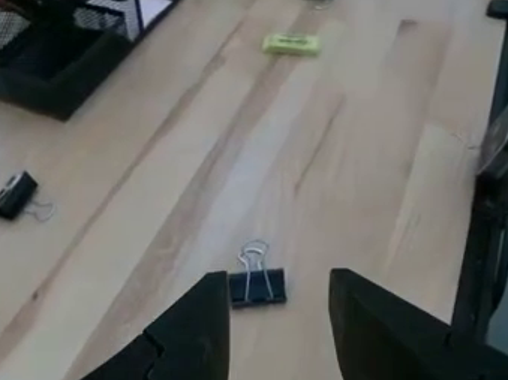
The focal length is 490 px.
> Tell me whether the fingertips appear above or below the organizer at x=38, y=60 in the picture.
below
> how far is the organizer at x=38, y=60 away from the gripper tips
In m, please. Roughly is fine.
0.38 metres
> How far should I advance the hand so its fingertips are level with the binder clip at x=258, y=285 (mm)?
156 millimetres
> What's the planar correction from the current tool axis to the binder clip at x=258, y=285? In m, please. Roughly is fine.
right by 0.01 metres and down by 0.09 metres
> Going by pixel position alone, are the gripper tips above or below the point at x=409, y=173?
below
